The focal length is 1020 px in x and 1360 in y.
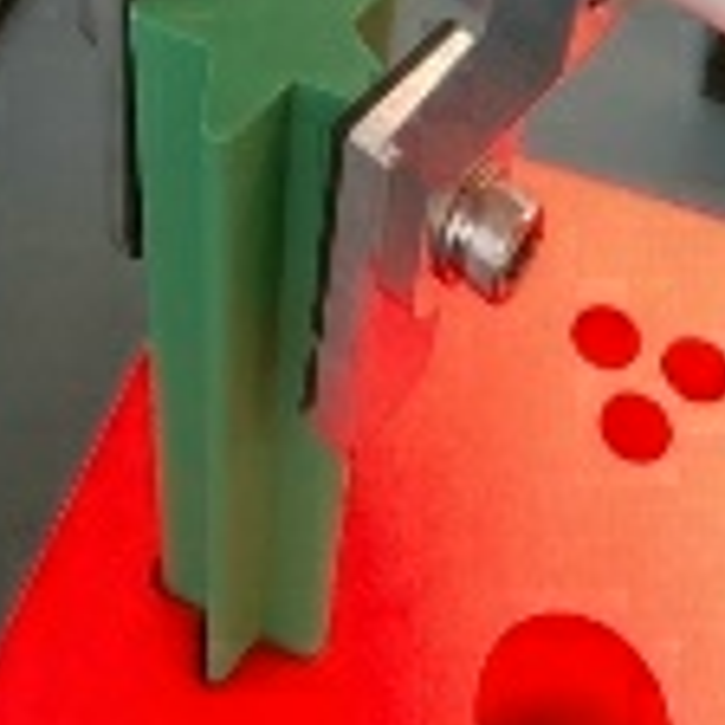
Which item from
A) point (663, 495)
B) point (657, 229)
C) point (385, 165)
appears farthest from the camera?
point (657, 229)

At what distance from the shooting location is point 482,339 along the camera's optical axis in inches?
9.08

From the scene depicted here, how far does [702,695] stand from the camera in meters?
0.191

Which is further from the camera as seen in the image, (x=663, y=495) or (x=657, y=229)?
(x=657, y=229)

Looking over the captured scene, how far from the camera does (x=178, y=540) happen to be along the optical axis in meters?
0.178

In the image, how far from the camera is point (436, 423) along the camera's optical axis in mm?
218

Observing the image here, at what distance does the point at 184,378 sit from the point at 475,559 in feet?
0.240

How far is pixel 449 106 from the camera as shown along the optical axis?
113 millimetres

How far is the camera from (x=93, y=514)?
20.5 centimetres

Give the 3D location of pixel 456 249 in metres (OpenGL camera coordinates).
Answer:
(0.010, 0.009, -0.115)

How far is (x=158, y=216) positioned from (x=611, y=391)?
4.73 inches

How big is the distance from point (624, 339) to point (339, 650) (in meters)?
0.094

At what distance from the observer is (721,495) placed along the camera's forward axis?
0.215 meters

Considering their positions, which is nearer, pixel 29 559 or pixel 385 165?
pixel 385 165

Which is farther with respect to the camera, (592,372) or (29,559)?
(29,559)

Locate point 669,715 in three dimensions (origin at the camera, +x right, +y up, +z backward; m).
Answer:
(0.055, -0.048, -0.189)

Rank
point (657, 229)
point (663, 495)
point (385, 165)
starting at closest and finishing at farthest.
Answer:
point (385, 165), point (663, 495), point (657, 229)

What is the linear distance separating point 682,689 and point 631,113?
20.3 centimetres

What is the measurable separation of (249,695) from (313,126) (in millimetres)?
88

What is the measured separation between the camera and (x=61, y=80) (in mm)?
364

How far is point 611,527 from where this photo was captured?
208mm

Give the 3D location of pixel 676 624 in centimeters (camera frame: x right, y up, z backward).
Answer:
(5.8, -3.7, -19.8)
